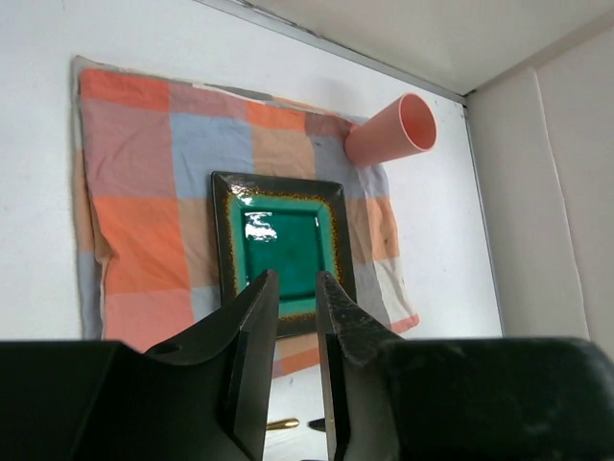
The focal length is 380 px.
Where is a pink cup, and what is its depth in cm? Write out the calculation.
Pixel: (401, 130)
Endpoints: (355, 165), (431, 112)
Size in pixels = √((431 - 355)² + (165 - 112)²) = 93 px
Real size ≈ 13.7 cm
Distance = focal length × real size / size in pixels = 380 × 13.7 / 93 = 56.0 cm
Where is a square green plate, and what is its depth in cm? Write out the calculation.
Pixel: (282, 225)
Endpoints: (278, 178), (291, 335)
Size in pixels = √((291 - 278)² + (335 - 178)²) = 158 px
Real size ≈ 20.5 cm
Distance = focal length × real size / size in pixels = 380 × 20.5 / 158 = 49.3 cm
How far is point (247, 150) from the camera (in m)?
0.486
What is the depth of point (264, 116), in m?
0.511
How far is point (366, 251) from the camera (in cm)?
59.2
